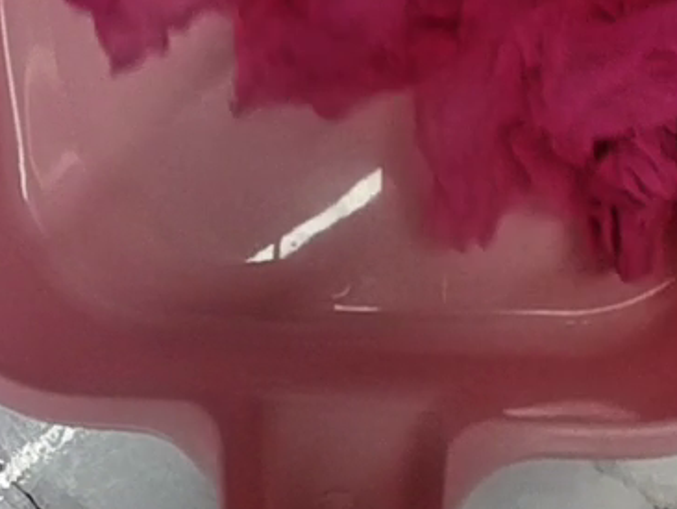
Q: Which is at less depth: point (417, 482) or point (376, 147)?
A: point (417, 482)
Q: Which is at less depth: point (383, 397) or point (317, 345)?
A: point (383, 397)
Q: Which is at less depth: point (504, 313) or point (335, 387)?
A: point (335, 387)
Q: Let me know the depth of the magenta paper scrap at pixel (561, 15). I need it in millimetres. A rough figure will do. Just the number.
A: 82
